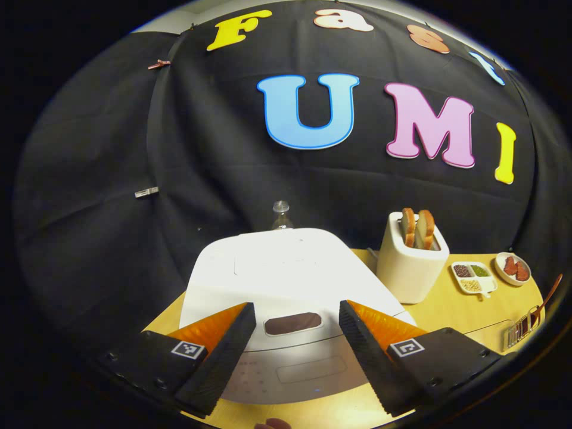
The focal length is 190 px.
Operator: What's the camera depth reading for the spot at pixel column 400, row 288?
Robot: Approximately 316 mm.
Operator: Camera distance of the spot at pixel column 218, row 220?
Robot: Approximately 749 mm.
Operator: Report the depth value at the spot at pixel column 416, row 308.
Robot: Approximately 297 mm.
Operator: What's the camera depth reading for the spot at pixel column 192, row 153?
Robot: Approximately 643 mm.
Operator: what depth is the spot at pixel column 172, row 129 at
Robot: Approximately 609 mm.
